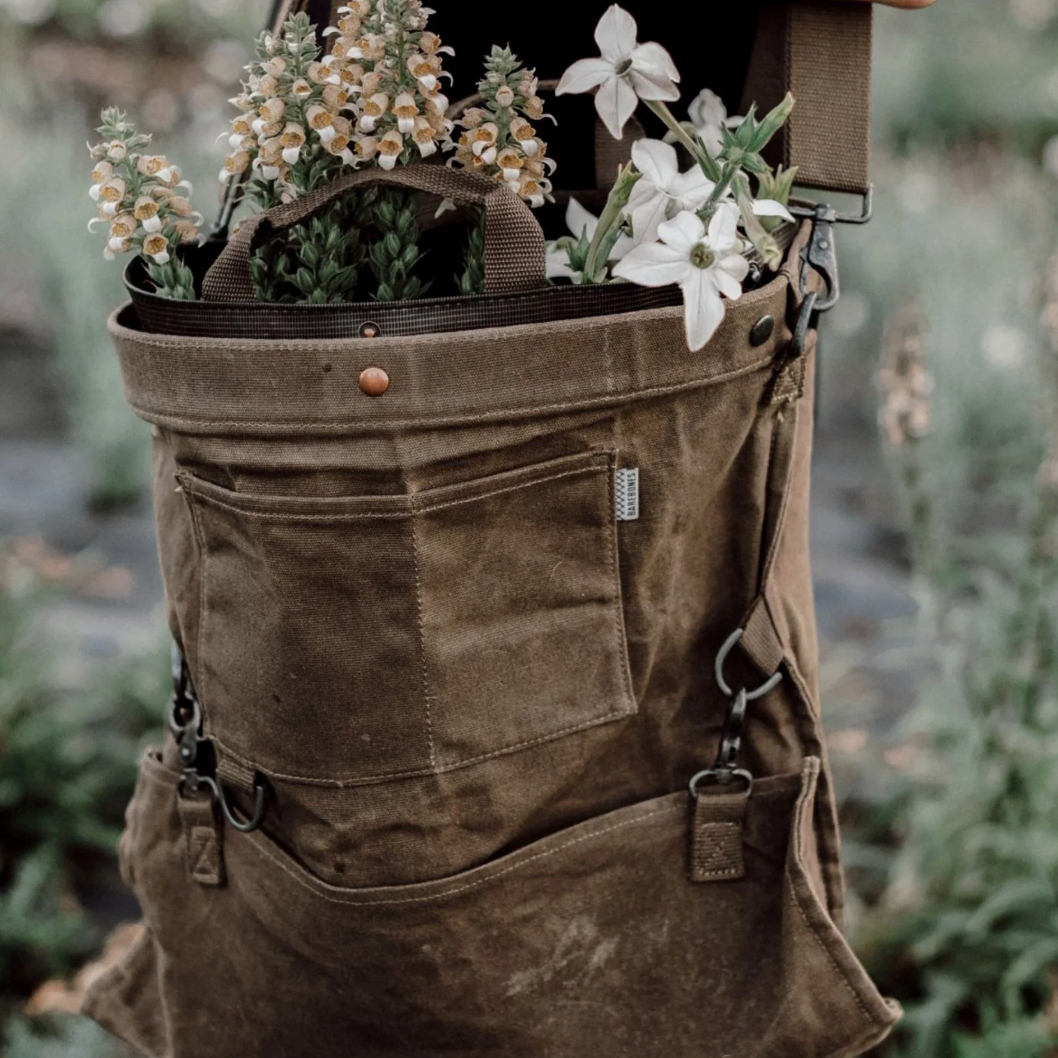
Judging from the image, how far is the metal hardware ring near 721,671 from the bag top band near 443,367?
22.0 cm.
Taking depth into account, what's the distance between the metal d-ring near 227,807 and the surface at 532,526?
21.9 cm.
From this vantage point, how far off is the metal hardware ring near 721,671?
93.1 cm.
Compute the depth of the metal d-ring near 227,807 in camera coordinates.
93.8 cm.
Work out how far the surface at 324,803 is from the surface at 825,825.
26.7 cm.
